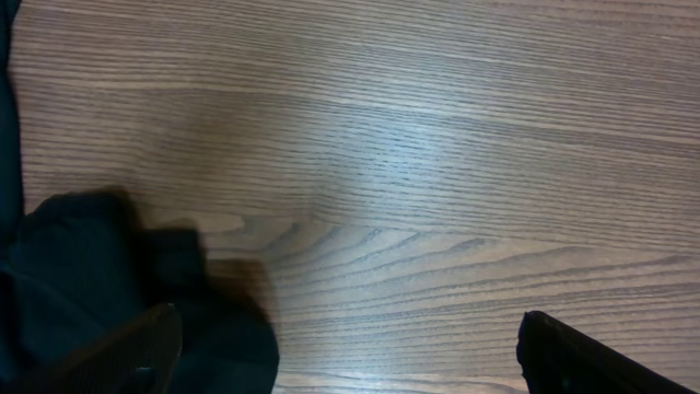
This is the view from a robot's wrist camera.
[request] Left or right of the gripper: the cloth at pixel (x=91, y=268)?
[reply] left
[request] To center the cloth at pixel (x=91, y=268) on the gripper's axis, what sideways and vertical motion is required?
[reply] 16.4cm to the left, 6.6cm down
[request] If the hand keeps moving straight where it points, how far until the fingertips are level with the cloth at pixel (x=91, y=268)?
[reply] 10.9cm
